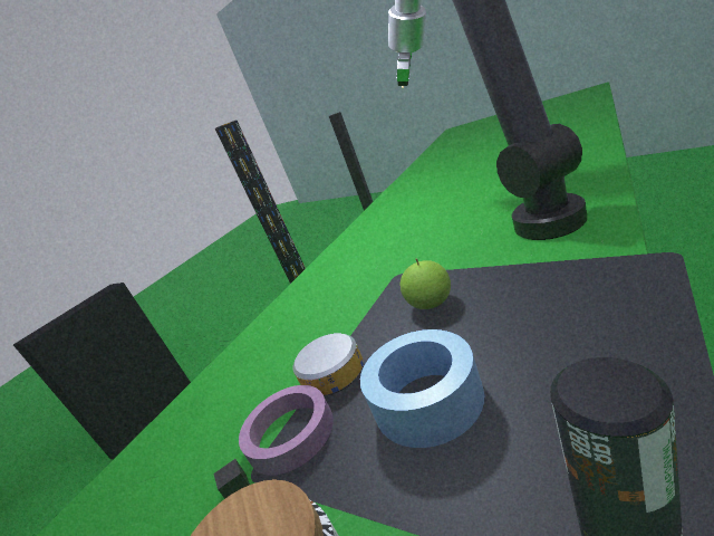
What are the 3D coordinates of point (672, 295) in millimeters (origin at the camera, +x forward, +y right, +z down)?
(435, 334, 29)

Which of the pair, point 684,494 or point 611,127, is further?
point 611,127

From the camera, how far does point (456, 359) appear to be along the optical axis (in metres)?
0.395

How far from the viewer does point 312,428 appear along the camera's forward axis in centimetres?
41.7

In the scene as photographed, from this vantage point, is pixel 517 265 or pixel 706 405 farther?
pixel 517 265

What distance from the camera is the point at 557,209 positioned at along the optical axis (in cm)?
62.7

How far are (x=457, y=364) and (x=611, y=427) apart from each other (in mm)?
201

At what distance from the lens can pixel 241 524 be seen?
8.07 inches

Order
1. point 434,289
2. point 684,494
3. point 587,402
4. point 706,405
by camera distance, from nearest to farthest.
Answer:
point 587,402 → point 684,494 → point 706,405 → point 434,289

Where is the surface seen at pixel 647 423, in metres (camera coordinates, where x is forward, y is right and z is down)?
(0.185, 0.131, 0.070)

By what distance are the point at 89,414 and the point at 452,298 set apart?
6.616ft

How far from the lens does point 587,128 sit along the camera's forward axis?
1061mm

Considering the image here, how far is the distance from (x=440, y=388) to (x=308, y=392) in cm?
16.9

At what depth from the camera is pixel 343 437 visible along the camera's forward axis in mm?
425

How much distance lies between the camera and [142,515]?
0.429 m

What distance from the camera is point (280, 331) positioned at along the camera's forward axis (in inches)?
26.86

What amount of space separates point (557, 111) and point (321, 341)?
1239 millimetres

